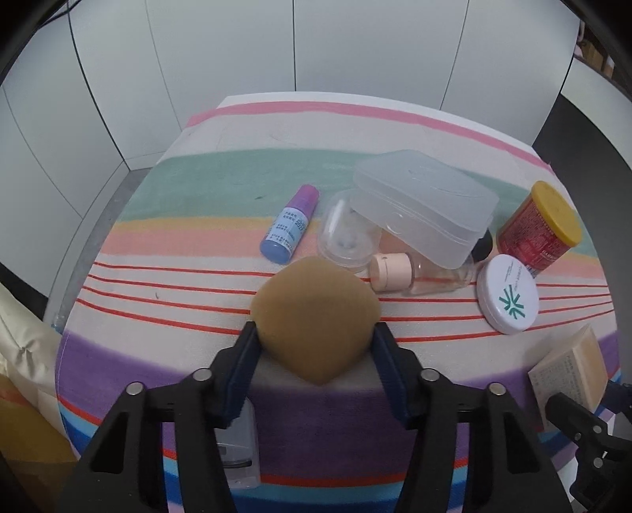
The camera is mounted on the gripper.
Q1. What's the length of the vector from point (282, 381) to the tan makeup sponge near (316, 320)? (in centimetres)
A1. approx 4.0cm

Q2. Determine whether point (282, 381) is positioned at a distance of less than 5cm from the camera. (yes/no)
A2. No.

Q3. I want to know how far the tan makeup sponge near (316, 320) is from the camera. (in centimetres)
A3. About 10.4cm from the camera.

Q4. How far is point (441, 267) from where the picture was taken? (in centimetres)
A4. Point (441, 267) sits about 12.3cm away.

